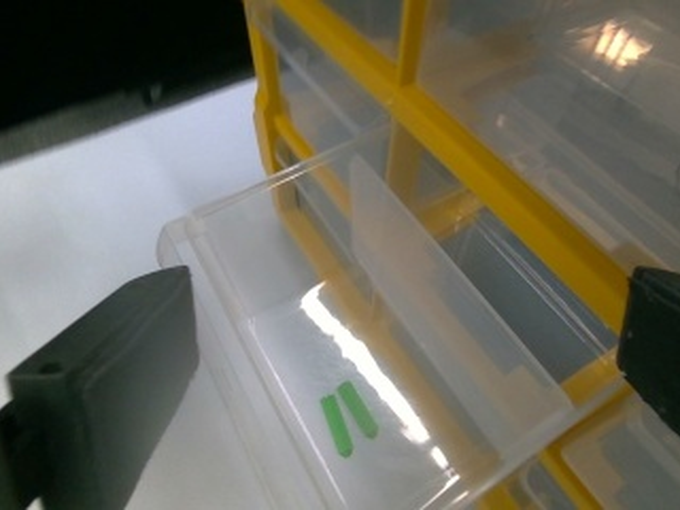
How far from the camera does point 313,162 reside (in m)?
0.168

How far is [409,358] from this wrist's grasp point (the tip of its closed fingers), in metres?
0.095

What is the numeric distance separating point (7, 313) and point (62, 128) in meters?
1.198

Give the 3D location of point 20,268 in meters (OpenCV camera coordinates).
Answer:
(-0.254, 0.011, 0.379)

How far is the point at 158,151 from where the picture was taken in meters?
0.455

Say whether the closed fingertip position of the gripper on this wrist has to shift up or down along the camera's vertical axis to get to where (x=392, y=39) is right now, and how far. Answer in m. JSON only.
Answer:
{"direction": "up", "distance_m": 0.084}

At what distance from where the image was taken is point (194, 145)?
46.0cm

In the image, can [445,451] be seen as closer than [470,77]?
No

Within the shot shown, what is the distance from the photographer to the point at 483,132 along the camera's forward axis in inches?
5.86

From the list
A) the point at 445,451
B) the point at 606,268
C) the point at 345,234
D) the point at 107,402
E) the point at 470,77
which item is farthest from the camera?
the point at 345,234

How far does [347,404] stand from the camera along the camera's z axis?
19.4cm

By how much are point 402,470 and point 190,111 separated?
16.95 inches

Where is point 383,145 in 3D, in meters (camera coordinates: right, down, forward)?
(0.017, -0.043, 0.181)

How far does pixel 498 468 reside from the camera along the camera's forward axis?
0.448ft

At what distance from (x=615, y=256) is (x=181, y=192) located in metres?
0.377

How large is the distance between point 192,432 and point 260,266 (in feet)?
0.543

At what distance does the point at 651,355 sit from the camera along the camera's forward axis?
76mm

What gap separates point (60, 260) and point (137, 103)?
1.198 meters

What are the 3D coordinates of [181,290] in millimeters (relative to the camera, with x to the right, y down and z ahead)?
(-29, 7, 88)

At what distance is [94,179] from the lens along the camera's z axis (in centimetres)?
43.4

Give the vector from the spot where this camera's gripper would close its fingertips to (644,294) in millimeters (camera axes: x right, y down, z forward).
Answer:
(38, 0, -34)

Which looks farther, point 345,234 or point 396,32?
point 345,234

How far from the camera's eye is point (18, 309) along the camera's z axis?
1.177 feet

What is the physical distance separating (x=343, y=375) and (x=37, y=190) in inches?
14.66

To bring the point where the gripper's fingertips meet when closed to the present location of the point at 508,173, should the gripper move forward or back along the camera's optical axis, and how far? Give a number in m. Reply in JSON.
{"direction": "forward", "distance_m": 0.029}

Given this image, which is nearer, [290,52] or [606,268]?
[606,268]

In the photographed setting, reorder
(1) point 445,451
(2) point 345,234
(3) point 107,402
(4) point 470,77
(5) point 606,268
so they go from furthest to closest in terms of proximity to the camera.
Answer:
(2) point 345,234, (1) point 445,451, (4) point 470,77, (5) point 606,268, (3) point 107,402
